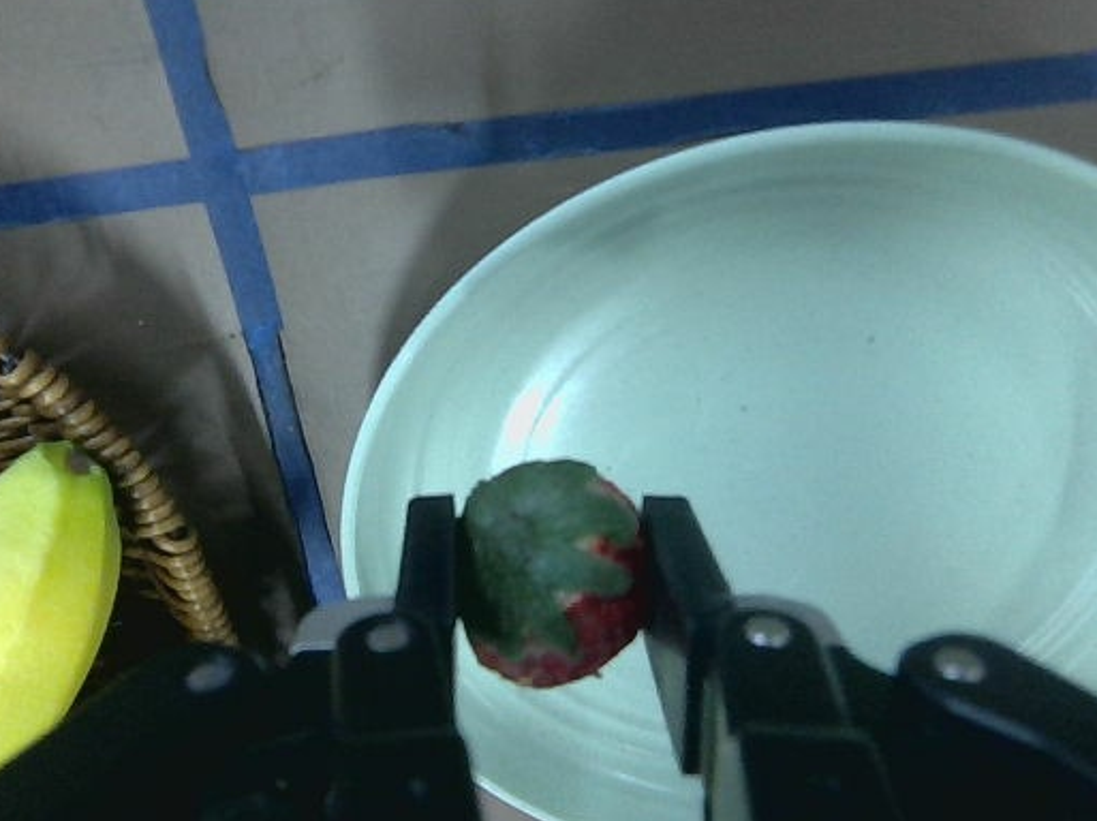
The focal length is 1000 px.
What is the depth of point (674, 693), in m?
0.131
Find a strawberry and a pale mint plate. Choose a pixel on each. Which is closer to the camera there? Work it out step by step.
Strawberry: pixel (552, 595), depth ≈ 14.0 cm
Pale mint plate: pixel (860, 338), depth ≈ 20.8 cm
Compare the depths: 14.0 < 20.8
Closer to the camera: strawberry
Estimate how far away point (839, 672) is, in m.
0.105
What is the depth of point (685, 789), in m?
0.259
